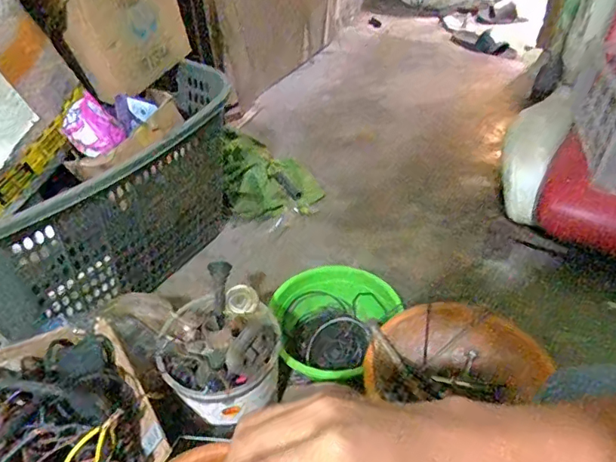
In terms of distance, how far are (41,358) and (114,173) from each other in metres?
0.326

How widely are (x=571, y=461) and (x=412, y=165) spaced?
922mm

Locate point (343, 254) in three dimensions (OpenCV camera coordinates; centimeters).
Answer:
(7.4, 5.0, 108.9)

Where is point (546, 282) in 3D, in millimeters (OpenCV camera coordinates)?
(455, 99, 982)

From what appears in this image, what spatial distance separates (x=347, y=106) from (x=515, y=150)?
511 millimetres

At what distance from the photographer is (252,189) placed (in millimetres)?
1090

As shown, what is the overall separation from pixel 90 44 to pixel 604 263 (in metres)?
0.953

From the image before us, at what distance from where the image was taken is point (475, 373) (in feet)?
2.564

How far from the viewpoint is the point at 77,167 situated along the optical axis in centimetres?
82.3

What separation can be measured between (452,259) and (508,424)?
720 mm

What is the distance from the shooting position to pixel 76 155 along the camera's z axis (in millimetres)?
817

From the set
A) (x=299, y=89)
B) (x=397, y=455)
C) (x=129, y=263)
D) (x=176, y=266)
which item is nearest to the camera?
(x=397, y=455)

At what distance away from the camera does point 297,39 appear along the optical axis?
152.2 centimetres

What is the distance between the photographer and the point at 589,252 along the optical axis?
0.941 m

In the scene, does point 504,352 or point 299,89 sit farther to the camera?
point 299,89

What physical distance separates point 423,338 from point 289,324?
0.236m

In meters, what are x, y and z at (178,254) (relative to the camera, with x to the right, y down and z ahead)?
(-0.241, 0.044, 0.957)

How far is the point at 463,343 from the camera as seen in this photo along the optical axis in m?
0.772

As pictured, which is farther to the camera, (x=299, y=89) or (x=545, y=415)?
(x=299, y=89)

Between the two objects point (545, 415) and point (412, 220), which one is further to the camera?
point (412, 220)

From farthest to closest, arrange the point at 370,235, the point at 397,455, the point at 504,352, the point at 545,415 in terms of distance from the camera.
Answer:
1. the point at 370,235
2. the point at 504,352
3. the point at 545,415
4. the point at 397,455

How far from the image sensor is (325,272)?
0.915 metres

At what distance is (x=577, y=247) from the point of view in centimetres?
94.8
